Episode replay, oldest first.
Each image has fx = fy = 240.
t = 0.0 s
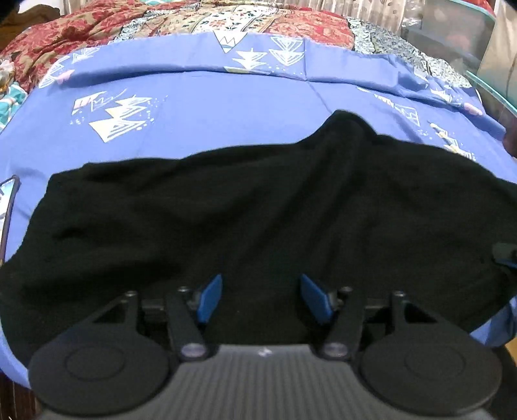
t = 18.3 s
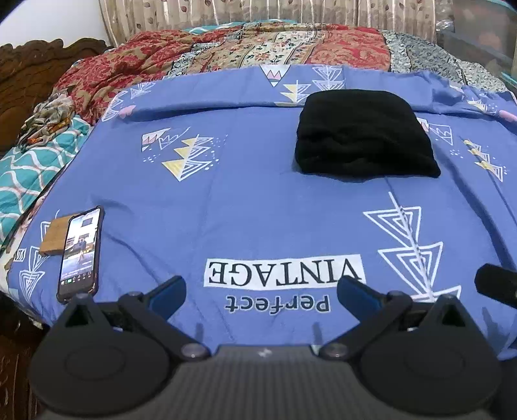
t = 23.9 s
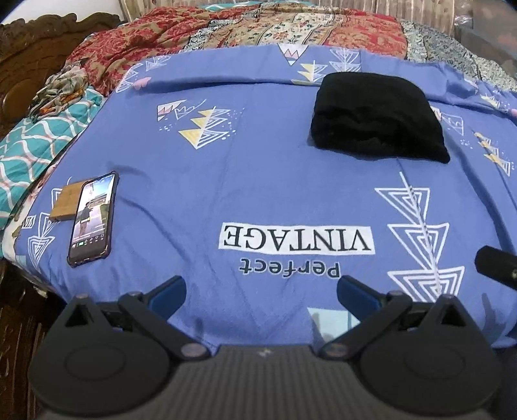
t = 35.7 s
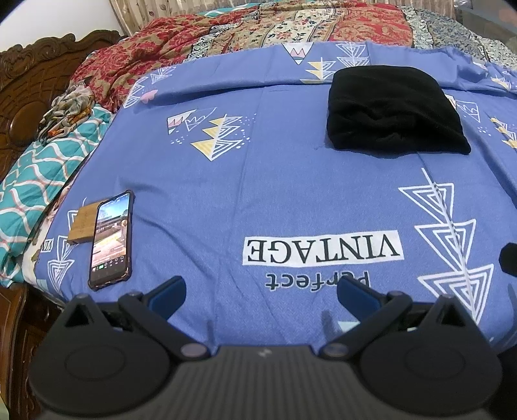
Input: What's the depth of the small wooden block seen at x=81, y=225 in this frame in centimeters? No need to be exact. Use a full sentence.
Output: Looking through the camera, the small wooden block seen at x=81, y=225 is about 34 cm away.
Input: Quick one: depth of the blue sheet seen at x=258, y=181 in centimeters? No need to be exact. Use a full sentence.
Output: The blue sheet seen at x=258, y=181 lies at roughly 31 cm from the camera.
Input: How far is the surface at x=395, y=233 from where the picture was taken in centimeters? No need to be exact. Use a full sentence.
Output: The photo places the surface at x=395, y=233 at a depth of 23 cm.
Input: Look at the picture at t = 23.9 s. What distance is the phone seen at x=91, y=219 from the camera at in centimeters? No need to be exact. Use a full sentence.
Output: The distance between the lens and the phone seen at x=91, y=219 is 28 cm.
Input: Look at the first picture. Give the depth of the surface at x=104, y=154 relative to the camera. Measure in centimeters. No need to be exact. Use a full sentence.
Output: The depth at the surface at x=104, y=154 is 22 cm.
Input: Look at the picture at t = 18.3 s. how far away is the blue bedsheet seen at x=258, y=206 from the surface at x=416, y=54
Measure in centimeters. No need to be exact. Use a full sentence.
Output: Measured point to point, the surface at x=416, y=54 and the blue bedsheet seen at x=258, y=206 are 83 cm apart.
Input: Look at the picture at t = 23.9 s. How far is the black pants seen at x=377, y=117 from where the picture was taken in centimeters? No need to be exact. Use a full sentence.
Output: The z-distance from the camera to the black pants seen at x=377, y=117 is 28 cm.
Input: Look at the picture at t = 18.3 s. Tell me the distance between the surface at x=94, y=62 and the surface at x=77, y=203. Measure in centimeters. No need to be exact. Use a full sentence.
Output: The direct distance between the surface at x=94, y=62 and the surface at x=77, y=203 works out to 79 cm.
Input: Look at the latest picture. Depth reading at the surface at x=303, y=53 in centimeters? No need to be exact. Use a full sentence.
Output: The estimated depth of the surface at x=303, y=53 from the camera is 49 cm.
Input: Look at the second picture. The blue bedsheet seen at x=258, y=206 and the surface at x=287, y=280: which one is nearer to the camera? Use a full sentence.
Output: In the depth comparison of the blue bedsheet seen at x=258, y=206 and the surface at x=287, y=280, the closer one is the surface at x=287, y=280.
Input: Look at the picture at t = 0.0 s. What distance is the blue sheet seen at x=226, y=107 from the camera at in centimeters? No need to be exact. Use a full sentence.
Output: Relative to the camera, the blue sheet seen at x=226, y=107 sits at a depth of 31 cm.
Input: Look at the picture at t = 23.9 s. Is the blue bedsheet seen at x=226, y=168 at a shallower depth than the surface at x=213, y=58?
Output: Yes
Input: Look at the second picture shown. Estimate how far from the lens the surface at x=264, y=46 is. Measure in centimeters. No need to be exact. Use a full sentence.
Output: The distance from the camera to the surface at x=264, y=46 is 57 cm.
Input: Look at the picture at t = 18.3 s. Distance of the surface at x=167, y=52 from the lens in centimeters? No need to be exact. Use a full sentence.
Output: Along the camera's viewing axis, the surface at x=167, y=52 is 67 cm out.
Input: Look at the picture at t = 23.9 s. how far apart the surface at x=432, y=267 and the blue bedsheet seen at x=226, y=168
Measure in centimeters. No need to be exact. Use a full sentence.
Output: The straight-line distance between the surface at x=432, y=267 and the blue bedsheet seen at x=226, y=168 is 29 cm.
